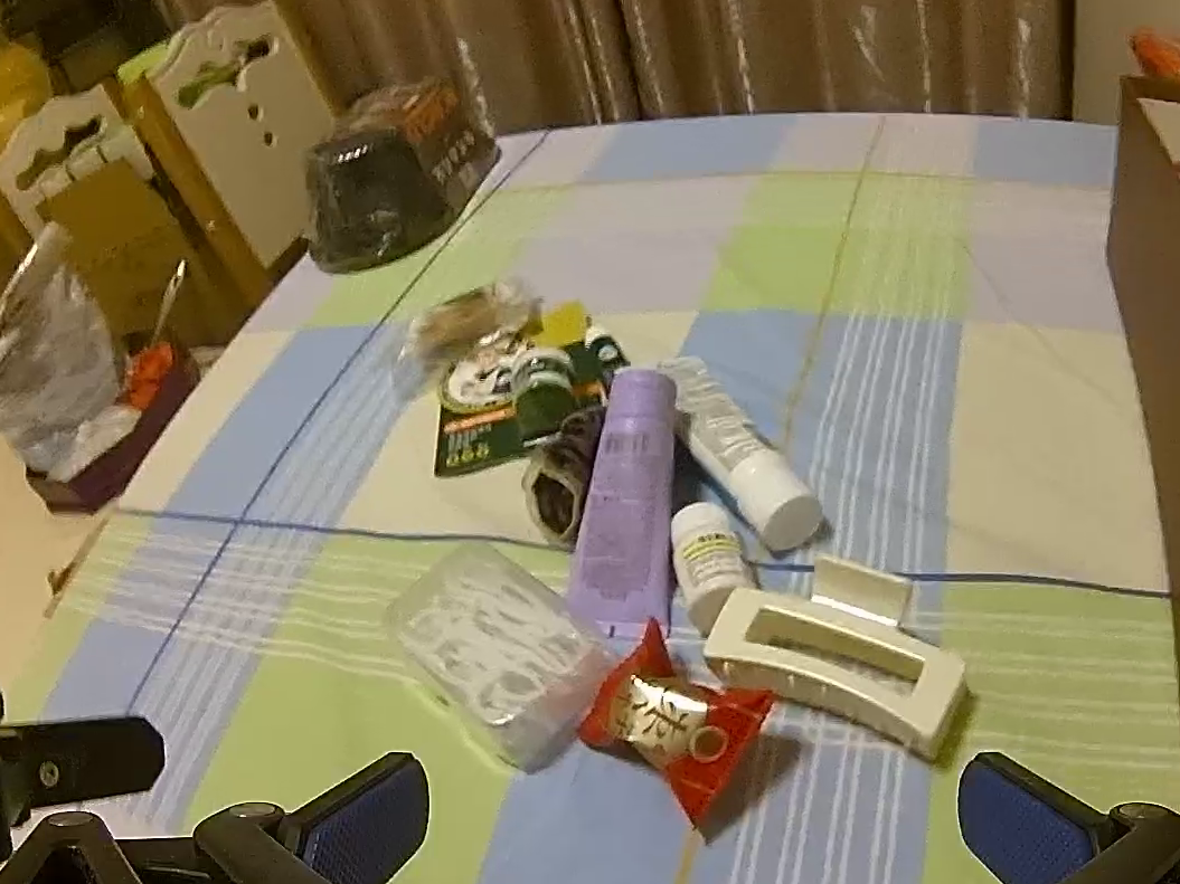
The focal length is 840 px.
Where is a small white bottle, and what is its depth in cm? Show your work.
Position in the image: (707, 555)
Edge pixels: (677, 579), (743, 551)
Size in pixels = √((743 − 677)² + (579 − 551)²) = 72 px
Real size ≈ 2.6 cm
Distance from the camera = focal length × real size / size in pixels = 840 × 2.6 / 72 = 30.3 cm
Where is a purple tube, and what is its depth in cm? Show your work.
Position in the image: (628, 483)
Edge pixels: (585, 504), (672, 515)
Size in pixels = √((672 − 585)² + (515 − 504)²) = 88 px
Real size ≈ 3.5 cm
Distance from the camera = focal length × real size / size in pixels = 840 × 3.5 / 88 = 33.4 cm
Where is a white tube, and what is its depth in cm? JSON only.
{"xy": [746, 455], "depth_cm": 32.9}
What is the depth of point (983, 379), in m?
0.37
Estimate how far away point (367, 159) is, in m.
0.51
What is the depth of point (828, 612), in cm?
27.4
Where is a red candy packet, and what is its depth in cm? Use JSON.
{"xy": [677, 724], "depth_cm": 25.4}
